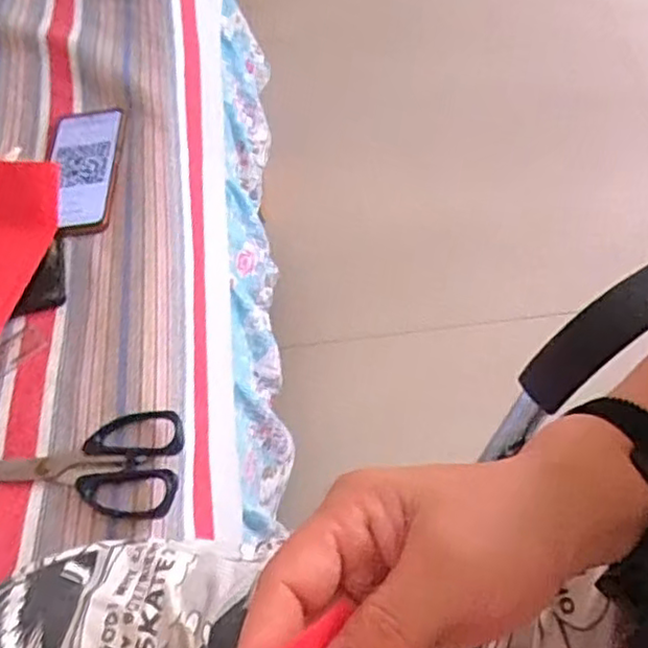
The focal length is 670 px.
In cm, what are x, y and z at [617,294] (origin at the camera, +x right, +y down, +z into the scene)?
(18.3, -1.9, 41.8)

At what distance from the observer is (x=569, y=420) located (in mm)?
270

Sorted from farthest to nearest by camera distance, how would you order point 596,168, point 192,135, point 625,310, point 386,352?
point 596,168 → point 386,352 → point 192,135 → point 625,310

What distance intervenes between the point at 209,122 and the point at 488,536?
0.752 m

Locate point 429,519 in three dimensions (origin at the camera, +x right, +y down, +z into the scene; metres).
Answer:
(0.033, 0.061, 0.211)

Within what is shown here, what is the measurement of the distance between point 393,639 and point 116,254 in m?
0.532

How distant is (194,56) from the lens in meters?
0.877

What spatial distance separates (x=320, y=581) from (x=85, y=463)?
0.376 meters

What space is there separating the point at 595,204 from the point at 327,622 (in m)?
1.541

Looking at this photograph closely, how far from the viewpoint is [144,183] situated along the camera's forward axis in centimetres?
69.9

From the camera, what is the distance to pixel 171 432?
1.776ft

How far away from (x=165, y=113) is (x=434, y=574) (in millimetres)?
683

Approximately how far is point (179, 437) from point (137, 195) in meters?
0.280

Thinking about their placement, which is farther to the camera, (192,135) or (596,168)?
(596,168)

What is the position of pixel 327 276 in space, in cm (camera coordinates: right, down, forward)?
(0.9, -11.7, 163.5)

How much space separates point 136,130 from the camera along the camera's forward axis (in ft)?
2.431

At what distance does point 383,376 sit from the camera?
3.975ft

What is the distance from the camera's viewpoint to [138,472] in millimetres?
529

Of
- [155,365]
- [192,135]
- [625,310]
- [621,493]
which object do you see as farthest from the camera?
[192,135]

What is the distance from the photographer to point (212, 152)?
0.854 meters

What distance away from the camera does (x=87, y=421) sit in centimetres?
55.6

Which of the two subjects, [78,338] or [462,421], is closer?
[78,338]

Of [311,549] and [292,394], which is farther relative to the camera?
[292,394]
